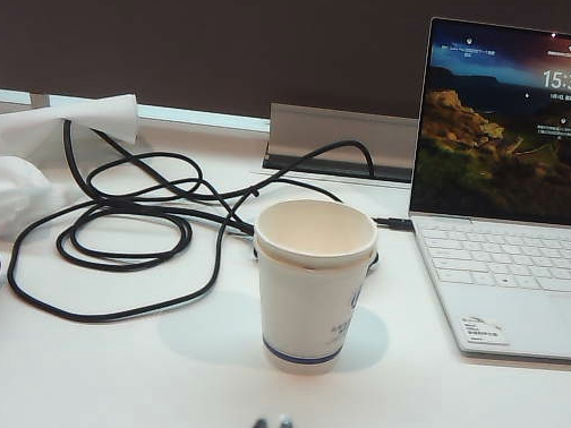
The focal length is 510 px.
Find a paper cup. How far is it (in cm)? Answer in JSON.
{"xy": [313, 283], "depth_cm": 28.4}
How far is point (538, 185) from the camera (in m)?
0.547
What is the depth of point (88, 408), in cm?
28.7
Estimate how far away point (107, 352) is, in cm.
32.6
